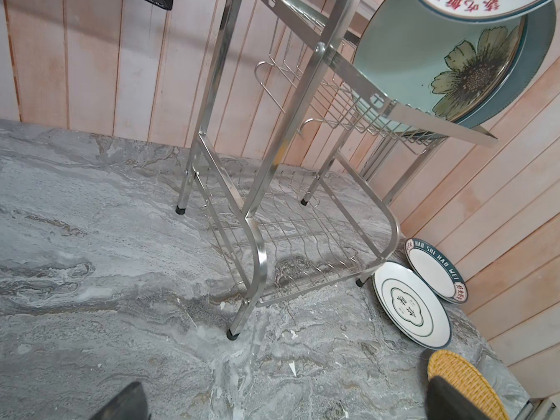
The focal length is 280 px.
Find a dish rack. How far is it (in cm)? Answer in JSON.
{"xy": [275, 227], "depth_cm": 58.9}
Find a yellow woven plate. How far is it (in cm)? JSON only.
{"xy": [448, 366], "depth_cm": 52.6}
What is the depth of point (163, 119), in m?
0.591
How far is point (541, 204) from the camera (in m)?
0.654
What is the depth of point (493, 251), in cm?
72.8
